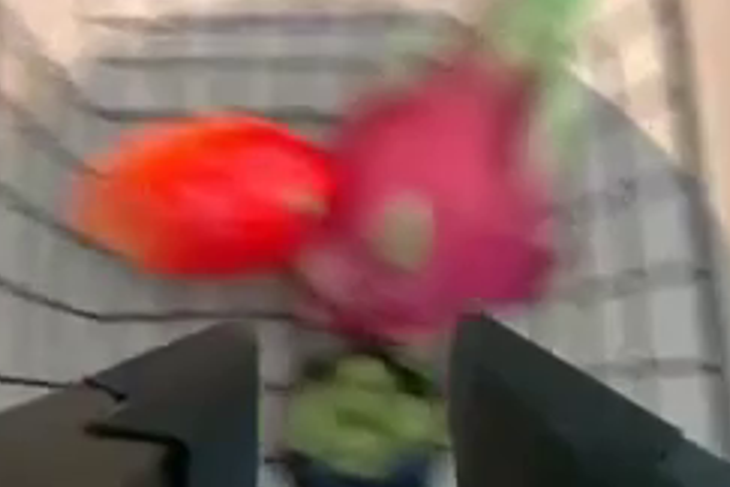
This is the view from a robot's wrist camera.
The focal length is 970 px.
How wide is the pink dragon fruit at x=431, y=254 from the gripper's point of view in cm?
7.0

